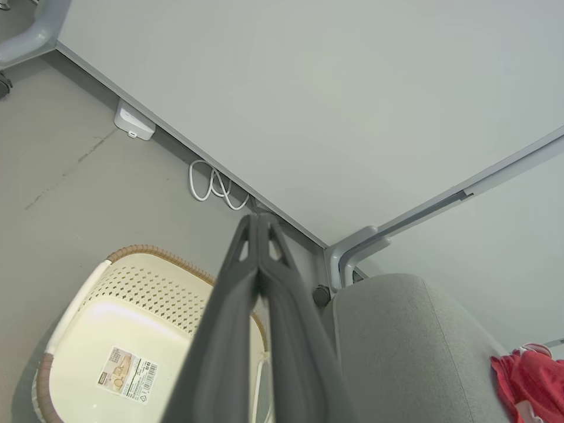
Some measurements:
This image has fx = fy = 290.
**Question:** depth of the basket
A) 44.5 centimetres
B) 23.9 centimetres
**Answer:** A)

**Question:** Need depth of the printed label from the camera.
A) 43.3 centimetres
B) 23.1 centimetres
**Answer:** A)

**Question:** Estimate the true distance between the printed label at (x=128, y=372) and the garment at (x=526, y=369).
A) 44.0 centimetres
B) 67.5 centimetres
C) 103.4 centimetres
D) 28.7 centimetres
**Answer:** B)

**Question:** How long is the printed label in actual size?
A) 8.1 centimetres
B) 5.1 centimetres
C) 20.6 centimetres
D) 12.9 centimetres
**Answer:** A)

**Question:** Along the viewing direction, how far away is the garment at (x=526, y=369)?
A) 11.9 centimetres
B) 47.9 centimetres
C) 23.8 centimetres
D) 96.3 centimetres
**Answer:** B)

